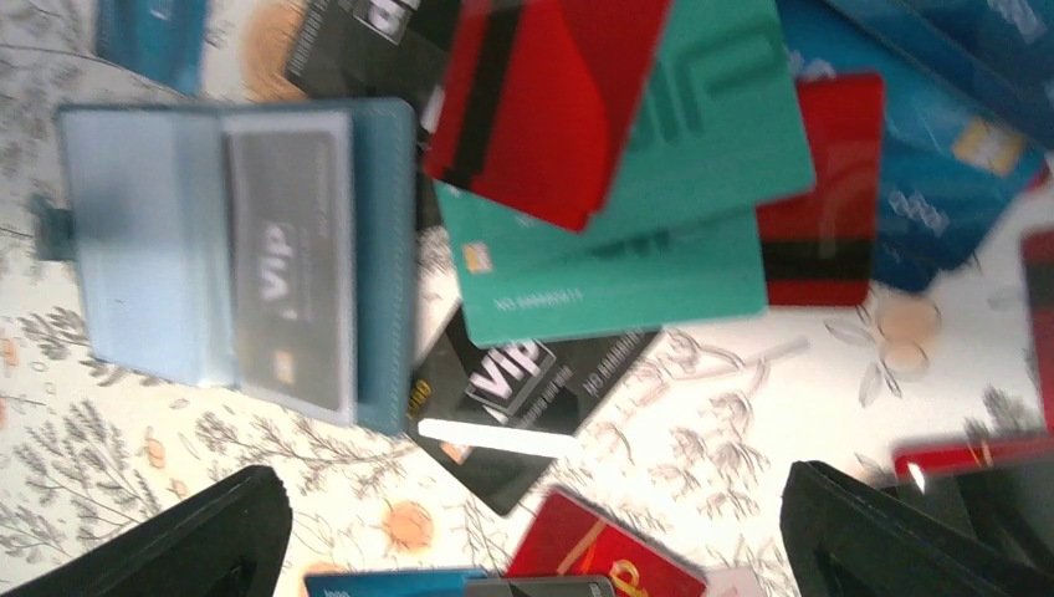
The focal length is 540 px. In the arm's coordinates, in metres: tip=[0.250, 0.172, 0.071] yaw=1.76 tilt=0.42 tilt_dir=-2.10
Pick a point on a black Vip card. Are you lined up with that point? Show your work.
Black Vip card: pixel (532, 386)
Going straight down, the gripper lands at: (614, 384)
Error right in the image ≈ -0.025 m
Error up in the image ≈ -0.002 m
Image right, in the arm's axes = (cos(yaw), sin(yaw)) = (cos(1.76), sin(1.76)) = (-0.188, 0.982)
Image up, in the arm's axes = (-sin(yaw), cos(yaw)) = (-0.982, -0.188)
Move = error right × image right + error up × image up = -0.025 × (-0.188, 0.982) + (-0.002) × (-0.982, -0.188) = (0.007, -0.024) m
New position = tip + move = (0.250, 0.172) + (0.007, -0.024) = (0.257, 0.148) m
Distance to move = √(0.007² + (-0.024)²) = 0.025 m
Lined up (within 0.02 m)? 0.025 ≥ 0.02, so no
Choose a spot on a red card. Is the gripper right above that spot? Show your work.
Red card: pixel (818, 226)
Going straight down, the gripper lands at: (614, 384)
Error right in the image ≈ 0.049 m
Error up in the image ≈ 0.046 m
Image right, in the arm's axes = (cos(yaw), sin(yaw)) = (cos(1.76), sin(1.76)) = (-0.188, 0.982)
Image up, in the arm's axes = (-sin(yaw), cos(yaw)) = (-0.982, -0.188)
Move = error right × image right + error up × image up = 0.049 × (-0.188, 0.982) + 0.046 × (-0.982, -0.188) = (-0.054, 0.039) m
New position = tip + move = (0.250, 0.172) + (-0.054, 0.039) = (0.196, 0.211) m
Distance to move = √((-0.054)² + 0.039²) = 0.067 m
Lined up (within 0.02 m)? 0.067 ≥ 0.02, so no
